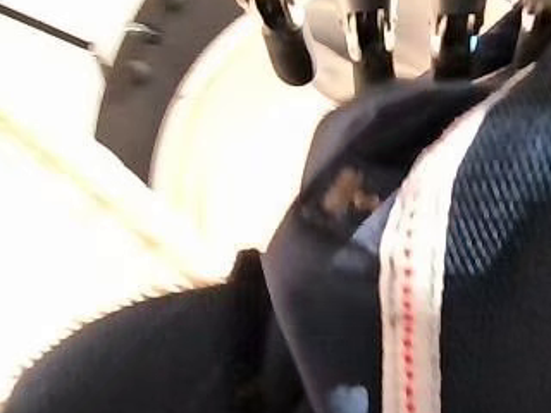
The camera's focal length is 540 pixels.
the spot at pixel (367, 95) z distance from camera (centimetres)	14.3
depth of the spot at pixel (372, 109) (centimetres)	13.3
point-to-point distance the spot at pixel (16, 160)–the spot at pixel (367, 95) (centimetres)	19.6
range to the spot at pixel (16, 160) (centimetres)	27.9
